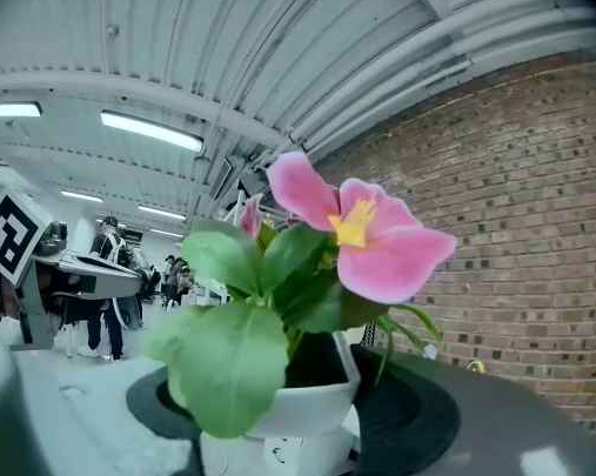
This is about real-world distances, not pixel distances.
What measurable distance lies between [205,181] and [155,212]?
81.12 inches

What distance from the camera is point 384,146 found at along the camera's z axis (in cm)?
129.3

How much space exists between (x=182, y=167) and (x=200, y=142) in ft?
4.693

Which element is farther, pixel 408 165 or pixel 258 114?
pixel 258 114

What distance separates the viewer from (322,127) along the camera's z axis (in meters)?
1.608

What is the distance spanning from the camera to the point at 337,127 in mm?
1453

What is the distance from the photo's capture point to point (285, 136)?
2.077m

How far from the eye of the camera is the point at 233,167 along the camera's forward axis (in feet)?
7.485

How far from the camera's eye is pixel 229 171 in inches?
90.55

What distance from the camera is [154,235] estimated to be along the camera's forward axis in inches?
188.55

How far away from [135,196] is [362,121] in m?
5.039

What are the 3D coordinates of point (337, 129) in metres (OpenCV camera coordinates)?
(0.366, -0.978, 1.488)

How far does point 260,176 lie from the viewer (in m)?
2.409

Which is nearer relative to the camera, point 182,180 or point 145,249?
point 182,180

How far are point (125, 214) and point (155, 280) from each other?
2255 millimetres

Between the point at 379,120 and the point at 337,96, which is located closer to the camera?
the point at 337,96

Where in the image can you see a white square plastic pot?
[314, 400]

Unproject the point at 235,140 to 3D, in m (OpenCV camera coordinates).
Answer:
(-0.805, -1.316, 2.155)
